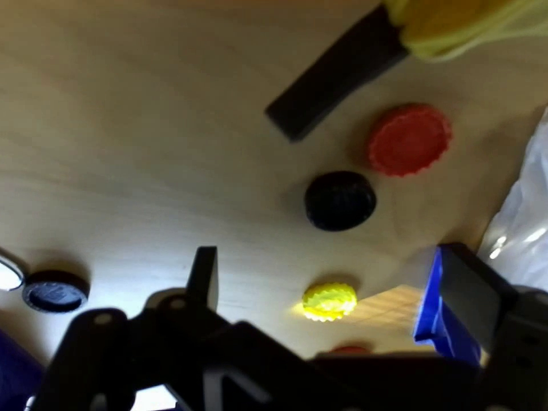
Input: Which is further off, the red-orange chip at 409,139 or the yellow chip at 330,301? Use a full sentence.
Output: Measured from the camera, the farther of the red-orange chip at 409,139 and the yellow chip at 330,301 is the yellow chip.
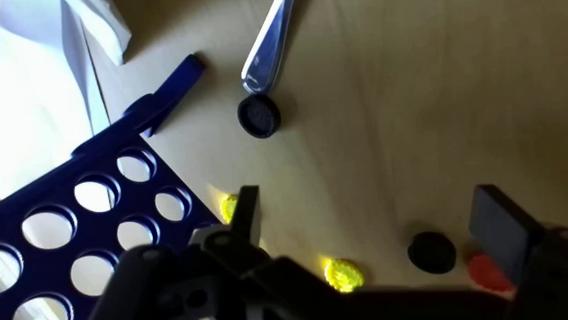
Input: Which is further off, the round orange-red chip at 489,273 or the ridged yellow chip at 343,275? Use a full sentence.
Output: Measured from the camera, the farther of the round orange-red chip at 489,273 and the ridged yellow chip at 343,275 is the ridged yellow chip.
